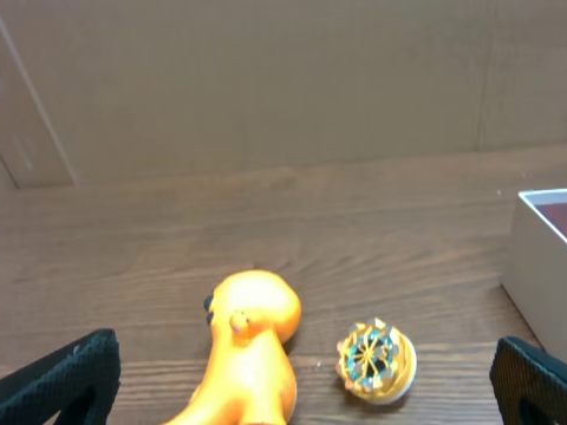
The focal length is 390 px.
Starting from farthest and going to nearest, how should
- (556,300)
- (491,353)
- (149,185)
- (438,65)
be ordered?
(149,185), (438,65), (491,353), (556,300)

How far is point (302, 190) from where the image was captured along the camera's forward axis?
536mm

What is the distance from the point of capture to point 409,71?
527mm

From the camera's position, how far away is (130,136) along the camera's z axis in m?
0.614

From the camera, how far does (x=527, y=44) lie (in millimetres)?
496

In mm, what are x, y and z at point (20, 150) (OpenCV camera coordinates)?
(-425, -101, 647)

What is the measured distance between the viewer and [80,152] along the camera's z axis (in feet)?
2.090

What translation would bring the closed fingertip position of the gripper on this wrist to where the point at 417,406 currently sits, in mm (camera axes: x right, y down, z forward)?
(83, 93, 149)

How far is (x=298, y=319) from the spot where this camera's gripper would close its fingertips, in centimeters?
20.5

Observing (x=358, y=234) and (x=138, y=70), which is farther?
(x=138, y=70)

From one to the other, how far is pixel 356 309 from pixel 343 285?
34 millimetres

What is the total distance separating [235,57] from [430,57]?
0.270m

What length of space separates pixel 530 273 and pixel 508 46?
37.1cm

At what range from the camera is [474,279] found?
13.25 inches

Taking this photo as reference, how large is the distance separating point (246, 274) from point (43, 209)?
45.0cm

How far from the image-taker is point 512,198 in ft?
1.452

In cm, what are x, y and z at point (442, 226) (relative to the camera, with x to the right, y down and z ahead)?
(17.7, 1.5, 41.5)

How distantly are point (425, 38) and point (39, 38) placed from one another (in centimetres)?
53.3

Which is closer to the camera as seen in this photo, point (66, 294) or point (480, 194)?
point (66, 294)

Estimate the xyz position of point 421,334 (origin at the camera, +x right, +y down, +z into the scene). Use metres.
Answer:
(0.109, 0.096, 0.294)

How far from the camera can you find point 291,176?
1.919 feet

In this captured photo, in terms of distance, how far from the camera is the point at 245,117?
0.581 m

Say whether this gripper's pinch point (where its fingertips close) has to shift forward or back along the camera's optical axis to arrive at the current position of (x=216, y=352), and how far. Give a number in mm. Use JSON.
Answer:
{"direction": "forward", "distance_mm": 140}

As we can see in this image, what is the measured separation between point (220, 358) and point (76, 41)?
0.521 meters

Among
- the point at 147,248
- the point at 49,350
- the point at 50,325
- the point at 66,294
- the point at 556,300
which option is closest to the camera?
the point at 556,300

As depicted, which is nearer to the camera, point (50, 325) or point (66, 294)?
point (50, 325)

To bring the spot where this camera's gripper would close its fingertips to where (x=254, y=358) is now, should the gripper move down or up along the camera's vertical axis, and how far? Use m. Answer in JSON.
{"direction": "down", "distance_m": 0.050}
